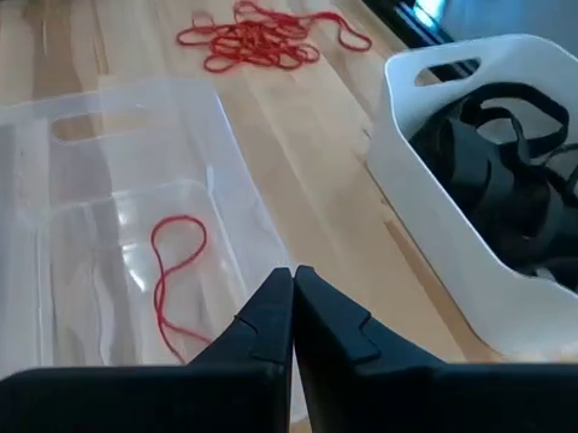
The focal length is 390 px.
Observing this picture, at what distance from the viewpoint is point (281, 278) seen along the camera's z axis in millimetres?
93

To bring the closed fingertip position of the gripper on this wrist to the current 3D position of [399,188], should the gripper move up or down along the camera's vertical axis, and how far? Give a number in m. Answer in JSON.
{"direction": "up", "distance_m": 0.038}

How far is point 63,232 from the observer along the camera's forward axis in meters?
0.248

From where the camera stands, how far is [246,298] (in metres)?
0.237

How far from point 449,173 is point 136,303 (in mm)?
204

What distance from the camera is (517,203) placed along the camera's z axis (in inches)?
9.83

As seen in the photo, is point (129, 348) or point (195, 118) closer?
point (129, 348)

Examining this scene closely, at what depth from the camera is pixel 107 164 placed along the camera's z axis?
0.287 metres

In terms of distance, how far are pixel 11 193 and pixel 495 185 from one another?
32.1cm

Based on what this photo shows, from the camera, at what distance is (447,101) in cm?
30.8

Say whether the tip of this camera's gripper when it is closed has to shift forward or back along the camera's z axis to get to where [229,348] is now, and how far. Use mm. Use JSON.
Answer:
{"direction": "back", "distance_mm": 49}

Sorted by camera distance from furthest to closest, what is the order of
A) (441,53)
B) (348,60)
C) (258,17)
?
(258,17) → (348,60) → (441,53)

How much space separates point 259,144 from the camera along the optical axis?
318mm

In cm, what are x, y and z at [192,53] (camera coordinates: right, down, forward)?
(-9.8, -16.4, 38.5)

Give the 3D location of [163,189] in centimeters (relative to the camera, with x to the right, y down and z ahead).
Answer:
(-9.2, -2.0, 27.9)

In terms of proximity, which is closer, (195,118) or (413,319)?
(413,319)

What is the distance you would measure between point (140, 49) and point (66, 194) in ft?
0.624

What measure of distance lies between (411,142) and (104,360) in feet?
0.845

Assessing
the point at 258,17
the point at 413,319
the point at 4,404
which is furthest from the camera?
the point at 258,17

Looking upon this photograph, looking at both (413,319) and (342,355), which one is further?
(413,319)

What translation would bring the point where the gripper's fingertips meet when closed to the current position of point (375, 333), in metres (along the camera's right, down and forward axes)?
(0.012, 0.001, -0.042)

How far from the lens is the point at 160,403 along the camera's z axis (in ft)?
0.109

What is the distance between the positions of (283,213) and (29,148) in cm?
19.9

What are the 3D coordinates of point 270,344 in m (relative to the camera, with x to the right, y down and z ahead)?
(-0.003, 0.020, 0.062)

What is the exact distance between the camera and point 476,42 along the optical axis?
0.283 metres

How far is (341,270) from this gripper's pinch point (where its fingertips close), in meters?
0.152

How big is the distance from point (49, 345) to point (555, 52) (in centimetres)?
37.7
